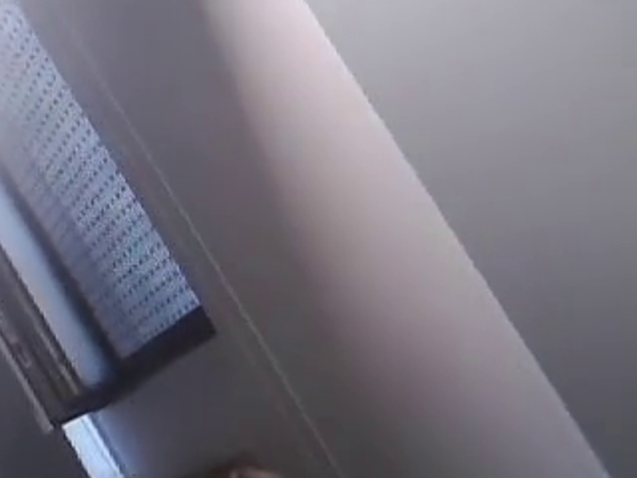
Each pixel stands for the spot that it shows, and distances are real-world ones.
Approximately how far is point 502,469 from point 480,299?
8.71 inches

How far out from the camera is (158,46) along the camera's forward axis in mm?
1306

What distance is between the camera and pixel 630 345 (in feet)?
3.287

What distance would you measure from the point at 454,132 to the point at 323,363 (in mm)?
424

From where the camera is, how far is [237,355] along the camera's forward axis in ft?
4.804

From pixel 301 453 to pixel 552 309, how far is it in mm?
541

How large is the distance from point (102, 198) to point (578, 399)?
80.5 centimetres

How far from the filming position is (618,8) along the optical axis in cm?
89.9

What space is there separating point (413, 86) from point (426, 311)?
284 mm

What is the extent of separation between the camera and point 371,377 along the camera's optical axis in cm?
128.3

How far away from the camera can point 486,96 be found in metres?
0.999

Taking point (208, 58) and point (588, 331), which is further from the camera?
point (208, 58)

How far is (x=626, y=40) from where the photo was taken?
0.904m

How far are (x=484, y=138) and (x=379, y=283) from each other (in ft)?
0.887

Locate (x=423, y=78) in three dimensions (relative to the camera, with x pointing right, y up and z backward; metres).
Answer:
(0.105, 0.164, -1.036)

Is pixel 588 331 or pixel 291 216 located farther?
pixel 291 216

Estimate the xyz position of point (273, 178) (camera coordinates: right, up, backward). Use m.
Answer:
(-0.058, 0.078, -1.264)

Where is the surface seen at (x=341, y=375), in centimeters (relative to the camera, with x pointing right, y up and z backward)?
(3.0, -18.2, -131.4)

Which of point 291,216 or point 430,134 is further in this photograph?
point 291,216

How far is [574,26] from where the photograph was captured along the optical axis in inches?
36.48

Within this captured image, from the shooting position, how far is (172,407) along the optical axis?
1.610 meters
